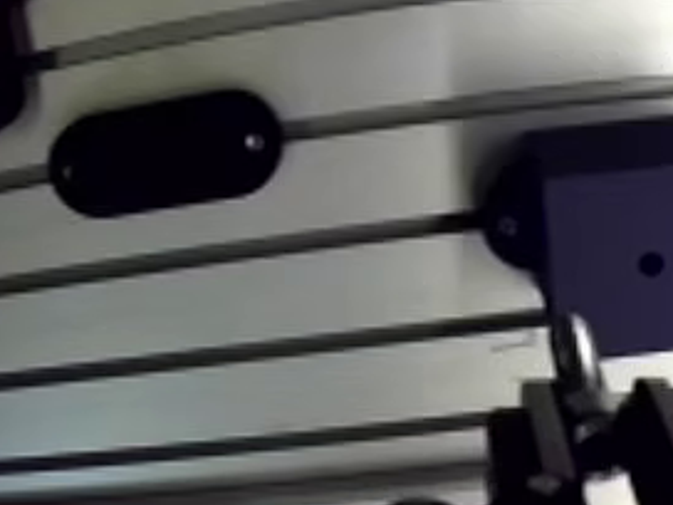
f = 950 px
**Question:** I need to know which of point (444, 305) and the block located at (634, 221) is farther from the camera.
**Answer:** Point (444, 305)

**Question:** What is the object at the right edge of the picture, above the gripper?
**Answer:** a dark blue block with a round hole

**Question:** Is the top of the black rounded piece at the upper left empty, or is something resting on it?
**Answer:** empty

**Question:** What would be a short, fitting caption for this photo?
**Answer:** Gripper above a grooved work table

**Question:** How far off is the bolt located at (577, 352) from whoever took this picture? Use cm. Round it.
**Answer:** About 19 centimetres

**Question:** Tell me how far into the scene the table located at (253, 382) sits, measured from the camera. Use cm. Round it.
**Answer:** About 45 centimetres

